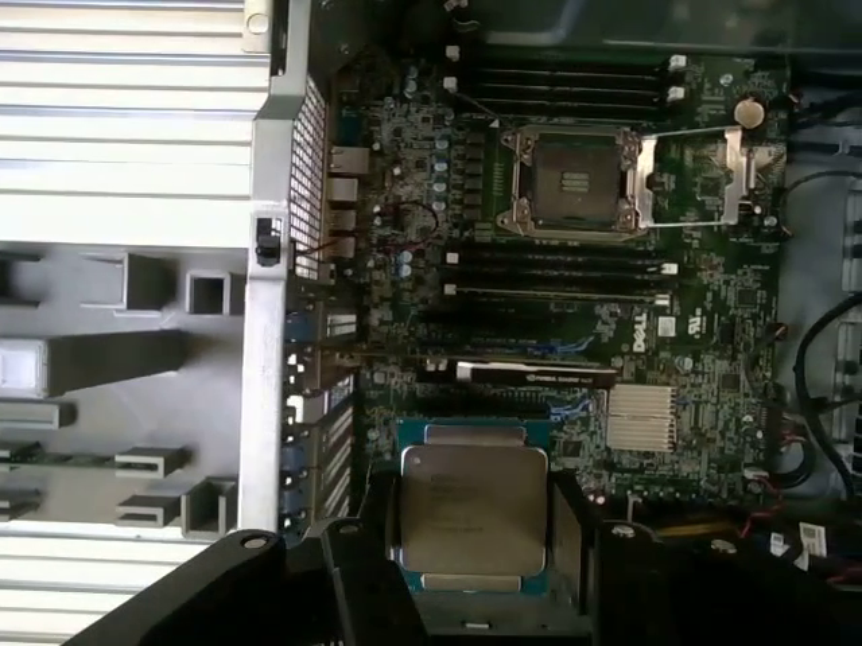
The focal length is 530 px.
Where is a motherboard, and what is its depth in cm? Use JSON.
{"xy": [563, 263], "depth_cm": 36.2}
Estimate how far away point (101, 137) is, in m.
0.391
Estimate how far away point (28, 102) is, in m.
0.392
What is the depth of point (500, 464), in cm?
15.6
